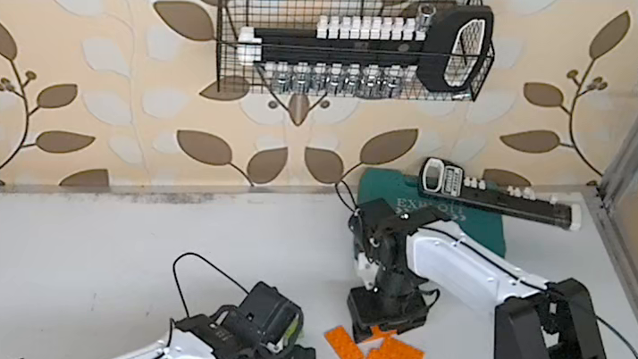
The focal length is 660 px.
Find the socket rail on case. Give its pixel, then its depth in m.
(438, 177), 1.160 m
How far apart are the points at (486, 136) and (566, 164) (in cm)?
17.5
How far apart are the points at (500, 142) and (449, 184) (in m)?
0.134
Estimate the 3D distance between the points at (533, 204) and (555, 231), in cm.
5.8
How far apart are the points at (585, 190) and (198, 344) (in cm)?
93.9
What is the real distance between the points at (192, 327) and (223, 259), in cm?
17.5
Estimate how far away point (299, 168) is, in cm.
123.4
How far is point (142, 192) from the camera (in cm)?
123.8
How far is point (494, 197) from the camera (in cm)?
113.1
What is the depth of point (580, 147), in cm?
119.6
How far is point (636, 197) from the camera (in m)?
1.199
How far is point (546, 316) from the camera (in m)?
0.658
